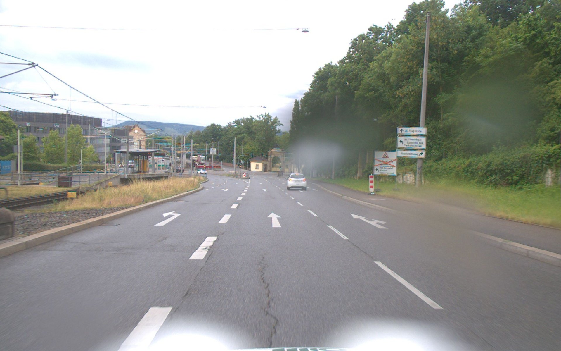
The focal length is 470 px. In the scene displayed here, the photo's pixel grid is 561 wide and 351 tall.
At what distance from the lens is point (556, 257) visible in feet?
28.2

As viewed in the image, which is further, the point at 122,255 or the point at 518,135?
the point at 518,135

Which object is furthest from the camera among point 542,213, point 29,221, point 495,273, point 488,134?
point 488,134

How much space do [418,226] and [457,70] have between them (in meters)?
29.6

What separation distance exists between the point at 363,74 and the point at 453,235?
196 feet

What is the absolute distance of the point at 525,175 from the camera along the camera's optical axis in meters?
22.7

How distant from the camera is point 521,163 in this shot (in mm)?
22984

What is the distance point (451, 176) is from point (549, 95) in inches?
320

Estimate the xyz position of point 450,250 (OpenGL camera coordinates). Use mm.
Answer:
(3425, -1541, -9800)

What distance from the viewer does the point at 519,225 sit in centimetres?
1332

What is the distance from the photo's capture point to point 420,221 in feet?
50.8

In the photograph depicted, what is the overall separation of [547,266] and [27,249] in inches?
375

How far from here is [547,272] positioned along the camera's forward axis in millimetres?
7742

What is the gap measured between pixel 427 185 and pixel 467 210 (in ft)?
45.7

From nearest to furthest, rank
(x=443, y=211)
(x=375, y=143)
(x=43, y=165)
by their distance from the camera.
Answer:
1. (x=443, y=211)
2. (x=375, y=143)
3. (x=43, y=165)

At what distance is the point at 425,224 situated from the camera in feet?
49.6

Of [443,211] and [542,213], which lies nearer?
[542,213]

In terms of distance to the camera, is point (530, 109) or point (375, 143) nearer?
point (530, 109)

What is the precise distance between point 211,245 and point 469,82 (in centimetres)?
3115

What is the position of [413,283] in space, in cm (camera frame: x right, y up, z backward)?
(186, -154, -685)

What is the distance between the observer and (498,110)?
27269 mm

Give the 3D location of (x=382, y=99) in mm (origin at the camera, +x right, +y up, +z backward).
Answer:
(12131, 8612, -58601)

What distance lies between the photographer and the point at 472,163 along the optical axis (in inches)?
1094
